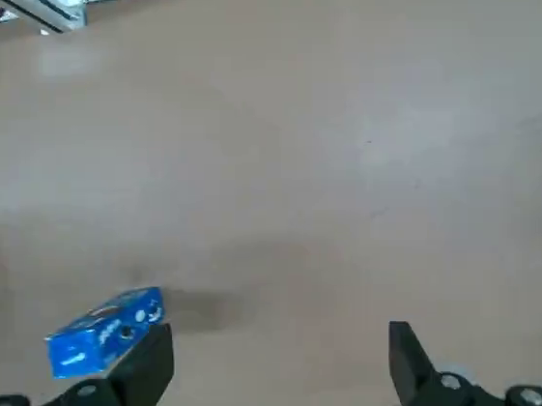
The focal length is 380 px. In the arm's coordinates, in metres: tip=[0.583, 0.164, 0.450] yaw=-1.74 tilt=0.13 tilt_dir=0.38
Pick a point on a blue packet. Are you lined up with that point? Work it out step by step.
Blue packet: at (94, 340)
Going straight down, the gripper lands at: (319, 228)
Gap right in the image ≈ -0.266 m
Gap up in the image ≈ -0.118 m
Image right, in the arm's axes = (cos(yaw), sin(yaw)) = (cos(-1.74), sin(-1.74)) = (-0.168, -0.986)
Image up, in the arm's axes = (-sin(yaw), cos(yaw)) = (0.986, -0.168)
Move = gap right × image right + gap up × image up = -0.266 × (-0.168, -0.986) + (-0.118) × (0.986, -0.168) = (-0.072, 0.282) m
Target = tip + move = (0.583, 0.164) + (-0.072, 0.282) = (0.511, 0.446) m
Distance to move = √((-0.072)² + 0.282²) = 0.291 m
Lined up (within 0.02 m)? 0.291 ≥ 0.02, so no
